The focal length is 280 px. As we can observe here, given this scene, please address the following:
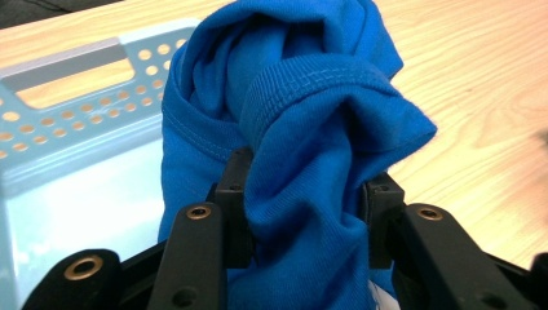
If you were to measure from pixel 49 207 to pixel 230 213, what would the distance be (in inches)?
9.05

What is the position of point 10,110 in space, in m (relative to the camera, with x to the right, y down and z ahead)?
(-0.191, -0.033, 0.202)

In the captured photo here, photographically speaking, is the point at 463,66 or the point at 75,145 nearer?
the point at 75,145

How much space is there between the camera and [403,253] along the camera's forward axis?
7.1 cm

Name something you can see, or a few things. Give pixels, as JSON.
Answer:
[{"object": "blue cloth", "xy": [304, 160]}]

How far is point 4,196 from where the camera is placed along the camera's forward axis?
0.23 m

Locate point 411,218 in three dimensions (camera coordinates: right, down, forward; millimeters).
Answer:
(34, 16, 69)

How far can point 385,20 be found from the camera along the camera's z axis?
36.7 centimetres

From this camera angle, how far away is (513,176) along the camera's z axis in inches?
10.71

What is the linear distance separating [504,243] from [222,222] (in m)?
0.28

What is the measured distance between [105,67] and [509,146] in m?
0.43

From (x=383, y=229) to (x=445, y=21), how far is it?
40.8cm

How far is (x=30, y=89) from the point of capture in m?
0.28

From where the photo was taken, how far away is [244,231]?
0.259ft

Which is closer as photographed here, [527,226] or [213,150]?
[213,150]

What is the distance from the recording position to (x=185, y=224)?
2.62 inches

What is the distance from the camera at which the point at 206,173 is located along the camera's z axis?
10.9cm

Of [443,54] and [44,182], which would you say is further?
[443,54]
